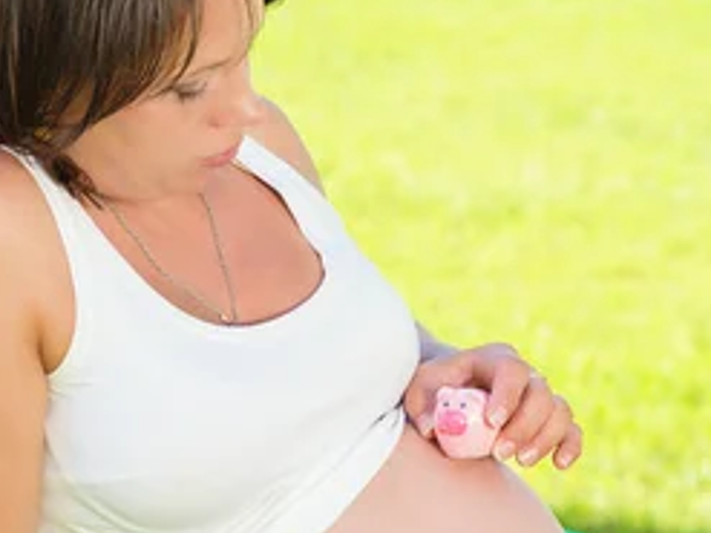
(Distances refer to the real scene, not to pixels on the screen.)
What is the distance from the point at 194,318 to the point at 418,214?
6.50 m

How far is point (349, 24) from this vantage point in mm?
13110

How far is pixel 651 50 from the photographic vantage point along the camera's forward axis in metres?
12.2

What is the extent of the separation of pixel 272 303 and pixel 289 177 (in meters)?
0.25

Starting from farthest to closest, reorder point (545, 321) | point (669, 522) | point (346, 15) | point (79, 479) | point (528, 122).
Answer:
point (346, 15) → point (528, 122) → point (545, 321) → point (669, 522) → point (79, 479)

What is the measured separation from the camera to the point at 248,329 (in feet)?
7.84

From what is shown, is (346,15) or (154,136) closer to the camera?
(154,136)

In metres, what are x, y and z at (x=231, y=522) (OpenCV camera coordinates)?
(-0.12, 0.24, 2.36)

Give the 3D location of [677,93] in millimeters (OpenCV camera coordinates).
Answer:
(1425, -765, 11274)

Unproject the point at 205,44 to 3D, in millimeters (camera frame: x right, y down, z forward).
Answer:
(-138, -205, 2325)

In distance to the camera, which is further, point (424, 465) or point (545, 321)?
point (545, 321)

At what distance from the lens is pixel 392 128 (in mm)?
10513

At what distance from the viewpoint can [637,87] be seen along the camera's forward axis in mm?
11427

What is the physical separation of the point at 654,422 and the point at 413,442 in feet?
12.2

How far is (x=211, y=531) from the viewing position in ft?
7.72

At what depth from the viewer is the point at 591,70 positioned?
38.7 feet

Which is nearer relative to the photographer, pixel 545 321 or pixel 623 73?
pixel 545 321

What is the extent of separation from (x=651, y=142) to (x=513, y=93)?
3.92 feet

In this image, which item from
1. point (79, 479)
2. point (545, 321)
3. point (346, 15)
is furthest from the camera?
point (346, 15)

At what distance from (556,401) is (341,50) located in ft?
32.4

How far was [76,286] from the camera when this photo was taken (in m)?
2.32

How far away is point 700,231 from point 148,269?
6346mm

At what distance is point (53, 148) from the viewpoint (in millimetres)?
2371
